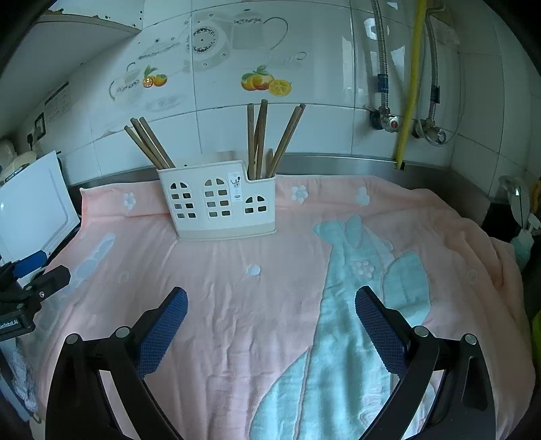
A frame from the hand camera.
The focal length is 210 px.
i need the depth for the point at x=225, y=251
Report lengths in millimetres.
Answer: The depth is 345 mm.
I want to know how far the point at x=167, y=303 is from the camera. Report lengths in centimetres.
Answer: About 8.5 cm.
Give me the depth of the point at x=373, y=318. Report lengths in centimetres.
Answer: About 8.4 cm.
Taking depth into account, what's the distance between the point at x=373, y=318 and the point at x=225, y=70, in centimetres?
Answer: ~44.9 cm
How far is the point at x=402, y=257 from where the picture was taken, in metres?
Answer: Close to 0.309 m.
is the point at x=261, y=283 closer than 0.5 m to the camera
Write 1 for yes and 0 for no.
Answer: 1
